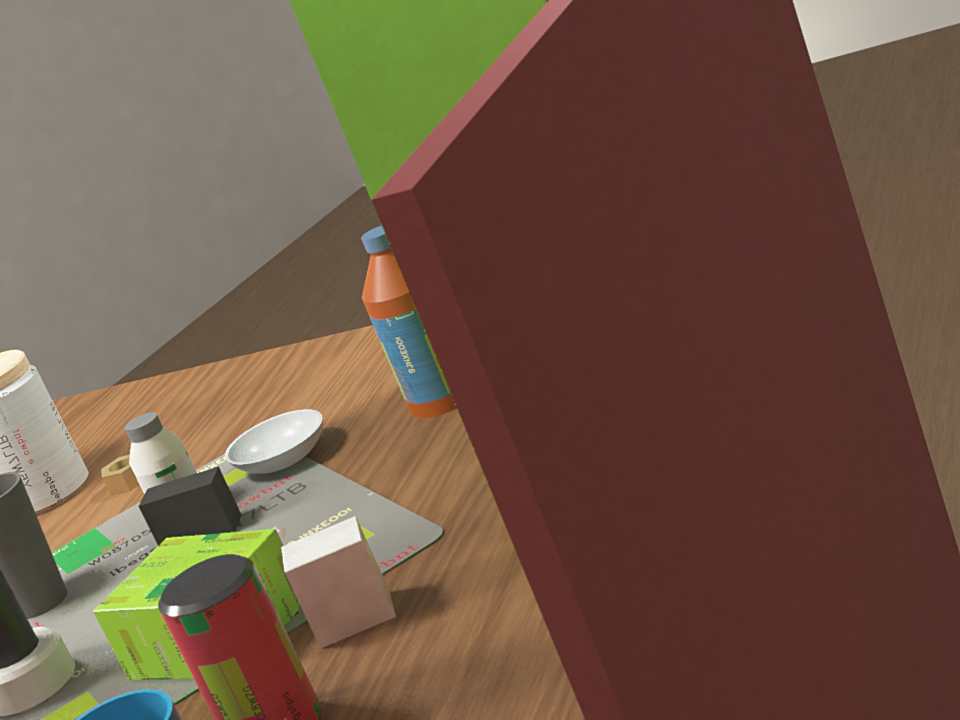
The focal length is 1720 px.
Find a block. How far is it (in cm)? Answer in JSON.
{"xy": [190, 506], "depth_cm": 144.2}
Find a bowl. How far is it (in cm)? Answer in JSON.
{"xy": [276, 442], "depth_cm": 158.5}
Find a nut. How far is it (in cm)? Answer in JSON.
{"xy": [119, 476], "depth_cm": 162.9}
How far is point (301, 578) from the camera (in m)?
1.197
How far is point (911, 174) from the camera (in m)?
4.344
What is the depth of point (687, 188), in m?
1.116
